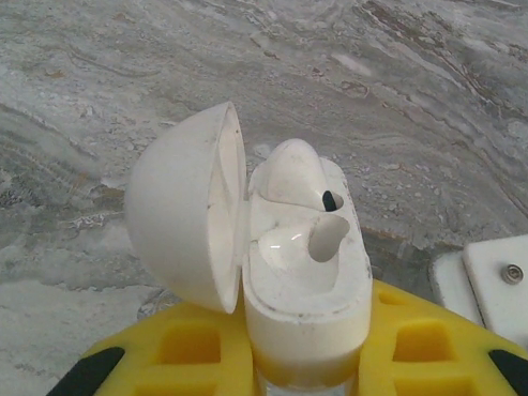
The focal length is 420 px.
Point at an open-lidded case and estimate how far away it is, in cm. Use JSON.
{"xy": [285, 233], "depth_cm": 7.2}
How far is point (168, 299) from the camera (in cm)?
18.0
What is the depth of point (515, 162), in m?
0.310
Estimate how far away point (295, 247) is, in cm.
7.1
